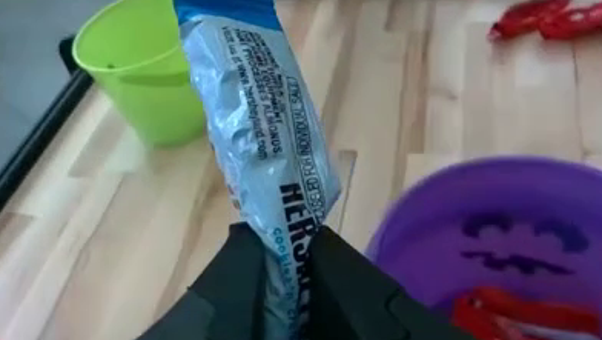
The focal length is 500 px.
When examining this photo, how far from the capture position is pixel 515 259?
336mm

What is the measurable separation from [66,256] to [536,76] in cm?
47.1

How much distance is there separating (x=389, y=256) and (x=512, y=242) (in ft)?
0.311

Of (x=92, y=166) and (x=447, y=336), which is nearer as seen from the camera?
(x=447, y=336)

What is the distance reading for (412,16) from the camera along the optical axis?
1.954 ft

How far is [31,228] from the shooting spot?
471mm

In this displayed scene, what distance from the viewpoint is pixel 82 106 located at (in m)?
0.592

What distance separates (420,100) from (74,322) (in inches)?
14.71

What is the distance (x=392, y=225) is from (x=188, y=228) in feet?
0.728

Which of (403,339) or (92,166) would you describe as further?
(92,166)

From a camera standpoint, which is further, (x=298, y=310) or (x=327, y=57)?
(x=327, y=57)

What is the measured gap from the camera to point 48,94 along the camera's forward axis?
216.4 cm

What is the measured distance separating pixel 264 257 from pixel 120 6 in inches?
19.62

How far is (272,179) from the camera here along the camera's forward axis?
0.093 metres

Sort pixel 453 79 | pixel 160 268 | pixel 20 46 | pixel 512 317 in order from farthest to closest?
1. pixel 20 46
2. pixel 453 79
3. pixel 160 268
4. pixel 512 317

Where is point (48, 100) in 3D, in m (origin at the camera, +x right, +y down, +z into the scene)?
(-1.149, -0.315, 2.125)

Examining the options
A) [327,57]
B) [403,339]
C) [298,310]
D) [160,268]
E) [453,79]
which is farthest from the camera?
[327,57]

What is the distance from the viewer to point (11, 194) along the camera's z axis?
506mm

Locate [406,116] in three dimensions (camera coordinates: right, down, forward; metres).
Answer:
(0.098, -0.051, 0.490)

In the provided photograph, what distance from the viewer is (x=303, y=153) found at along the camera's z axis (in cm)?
9.7

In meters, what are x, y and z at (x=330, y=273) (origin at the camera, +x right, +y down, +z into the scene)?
(0.005, 0.017, 0.085)

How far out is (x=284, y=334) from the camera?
0.090m
